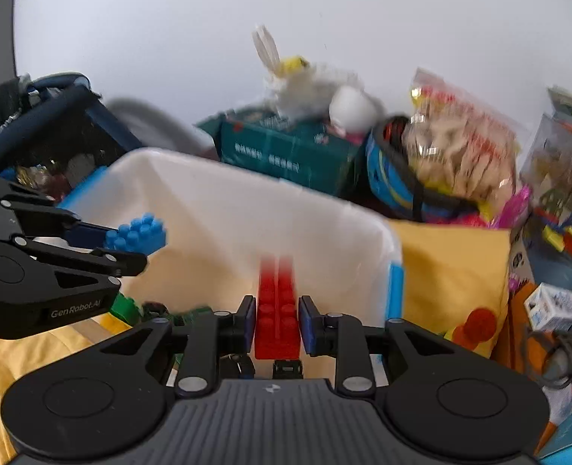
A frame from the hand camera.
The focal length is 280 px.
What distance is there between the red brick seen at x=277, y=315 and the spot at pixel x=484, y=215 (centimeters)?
40
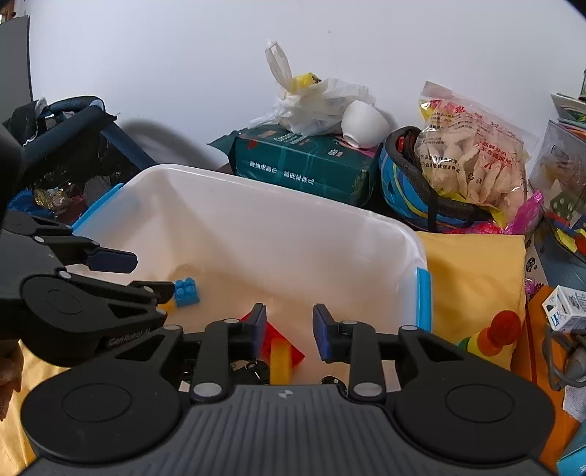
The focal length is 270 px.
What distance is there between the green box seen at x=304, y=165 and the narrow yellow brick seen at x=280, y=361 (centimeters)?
32
